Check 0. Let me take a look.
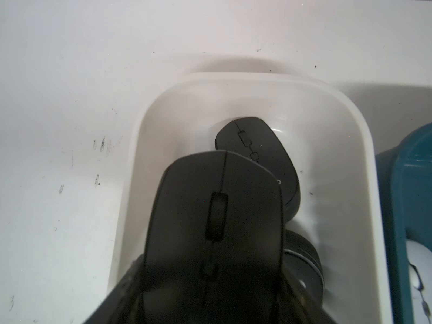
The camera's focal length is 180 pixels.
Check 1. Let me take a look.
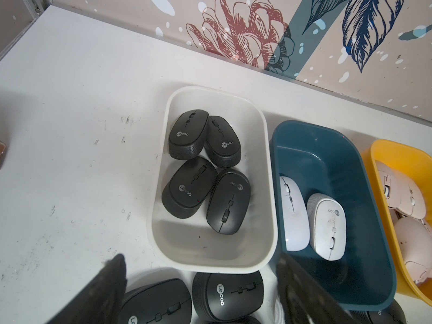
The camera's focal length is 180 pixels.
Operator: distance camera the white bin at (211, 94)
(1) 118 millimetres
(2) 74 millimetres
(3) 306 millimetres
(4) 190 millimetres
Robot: 3
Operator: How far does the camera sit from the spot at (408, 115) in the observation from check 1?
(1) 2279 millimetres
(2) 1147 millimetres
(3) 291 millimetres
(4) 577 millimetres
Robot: 4
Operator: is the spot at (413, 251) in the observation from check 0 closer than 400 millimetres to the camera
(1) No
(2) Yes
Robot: 2
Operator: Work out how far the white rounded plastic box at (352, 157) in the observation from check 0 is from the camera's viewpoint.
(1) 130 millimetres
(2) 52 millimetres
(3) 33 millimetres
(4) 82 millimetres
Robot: 1
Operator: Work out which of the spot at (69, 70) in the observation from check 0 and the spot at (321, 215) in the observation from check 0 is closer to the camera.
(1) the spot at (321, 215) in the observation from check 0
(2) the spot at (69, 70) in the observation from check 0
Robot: 1
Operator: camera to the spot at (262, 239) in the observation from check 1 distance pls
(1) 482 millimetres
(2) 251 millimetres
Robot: 2
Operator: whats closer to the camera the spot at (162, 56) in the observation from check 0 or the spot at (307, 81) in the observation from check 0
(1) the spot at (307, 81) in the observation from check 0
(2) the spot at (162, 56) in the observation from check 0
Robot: 1
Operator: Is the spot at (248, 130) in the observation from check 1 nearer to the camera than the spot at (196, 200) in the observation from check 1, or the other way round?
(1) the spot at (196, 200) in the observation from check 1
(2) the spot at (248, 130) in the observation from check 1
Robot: 1
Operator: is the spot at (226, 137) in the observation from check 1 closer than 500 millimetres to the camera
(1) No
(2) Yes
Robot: 2
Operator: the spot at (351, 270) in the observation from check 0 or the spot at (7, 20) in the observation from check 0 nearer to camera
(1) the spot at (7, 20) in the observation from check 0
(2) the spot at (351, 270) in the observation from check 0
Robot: 2
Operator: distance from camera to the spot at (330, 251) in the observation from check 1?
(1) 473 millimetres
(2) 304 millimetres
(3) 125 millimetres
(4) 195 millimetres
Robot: 2
